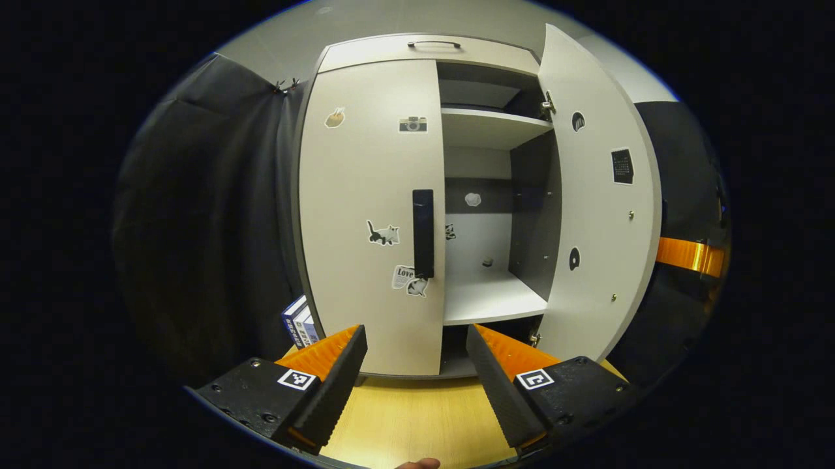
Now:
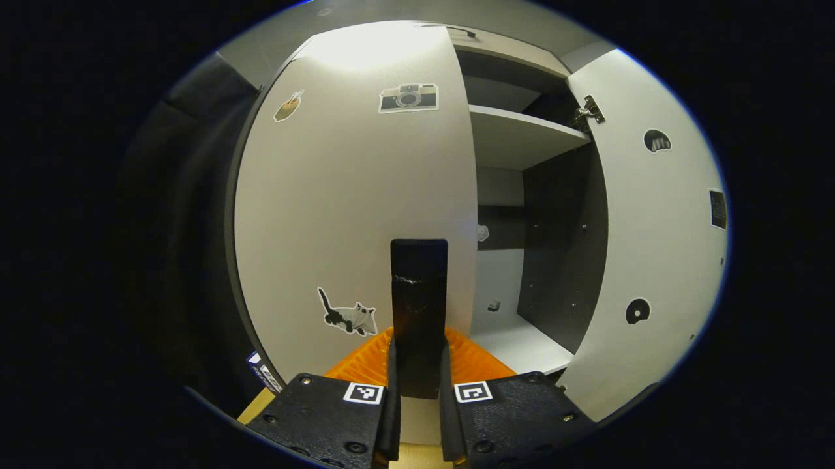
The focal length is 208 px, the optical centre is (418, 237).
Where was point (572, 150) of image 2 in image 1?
[541, 135]
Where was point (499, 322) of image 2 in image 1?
[490, 275]
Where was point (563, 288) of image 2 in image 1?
[537, 244]
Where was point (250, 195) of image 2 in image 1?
[310, 175]
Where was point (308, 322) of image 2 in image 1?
[350, 251]
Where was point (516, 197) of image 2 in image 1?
[506, 171]
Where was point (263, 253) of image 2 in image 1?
[322, 210]
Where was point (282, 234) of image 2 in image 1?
[337, 197]
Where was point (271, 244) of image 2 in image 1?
[328, 204]
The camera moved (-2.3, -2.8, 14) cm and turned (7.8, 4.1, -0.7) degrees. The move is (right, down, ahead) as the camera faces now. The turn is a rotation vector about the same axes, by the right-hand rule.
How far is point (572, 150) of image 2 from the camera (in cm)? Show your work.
Match in image 1: (541, 135)
Lens distortion: too large to triangulate
Depth: about 27.6 cm
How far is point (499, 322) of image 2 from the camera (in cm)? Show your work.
Match in image 1: (490, 275)
Lens distortion: too large to triangulate
Depth: about 46.8 cm
